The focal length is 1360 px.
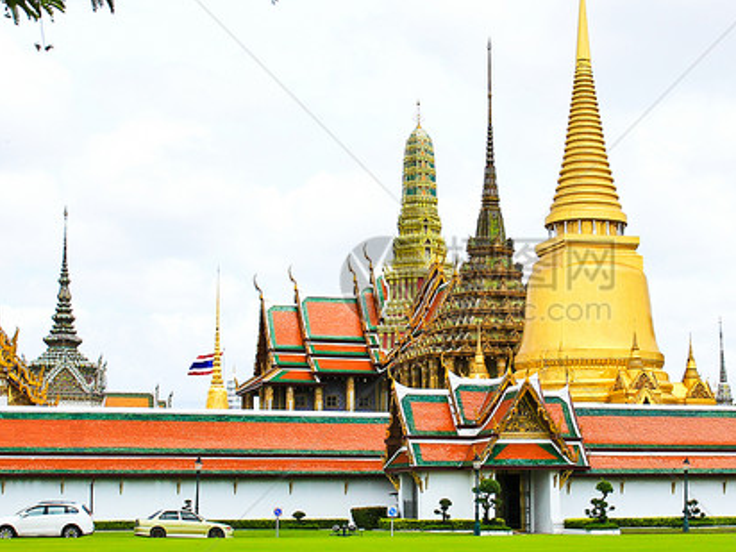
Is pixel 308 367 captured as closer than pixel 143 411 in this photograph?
No

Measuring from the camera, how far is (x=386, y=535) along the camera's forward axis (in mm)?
32887

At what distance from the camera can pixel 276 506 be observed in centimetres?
3871

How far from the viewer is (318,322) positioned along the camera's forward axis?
6445 centimetres

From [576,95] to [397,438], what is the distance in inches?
830

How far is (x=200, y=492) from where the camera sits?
125 feet

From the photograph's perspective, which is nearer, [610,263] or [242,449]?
[242,449]

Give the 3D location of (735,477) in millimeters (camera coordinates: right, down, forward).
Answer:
(10960, 6039, 39962)

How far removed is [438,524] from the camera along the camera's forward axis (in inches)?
1398

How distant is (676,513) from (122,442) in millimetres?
15974

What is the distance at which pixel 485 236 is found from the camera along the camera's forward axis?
61.8 metres

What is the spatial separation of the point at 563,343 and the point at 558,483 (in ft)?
51.4

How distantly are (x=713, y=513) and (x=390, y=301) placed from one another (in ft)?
101

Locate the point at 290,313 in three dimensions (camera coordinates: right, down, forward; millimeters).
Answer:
(-3649, 1787, 65194)

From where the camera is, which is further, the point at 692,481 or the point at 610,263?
the point at 610,263

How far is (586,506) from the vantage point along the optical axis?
38588 mm

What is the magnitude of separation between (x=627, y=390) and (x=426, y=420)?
46.4 ft

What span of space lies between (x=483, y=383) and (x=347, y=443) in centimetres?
440

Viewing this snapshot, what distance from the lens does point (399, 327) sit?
6521 cm

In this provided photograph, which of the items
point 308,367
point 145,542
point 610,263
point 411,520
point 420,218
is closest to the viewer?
point 145,542

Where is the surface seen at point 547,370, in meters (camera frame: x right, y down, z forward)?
(6.99, 3.69, 52.65)

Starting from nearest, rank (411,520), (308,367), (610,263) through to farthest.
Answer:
(411,520)
(610,263)
(308,367)

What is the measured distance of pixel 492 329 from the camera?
192 feet
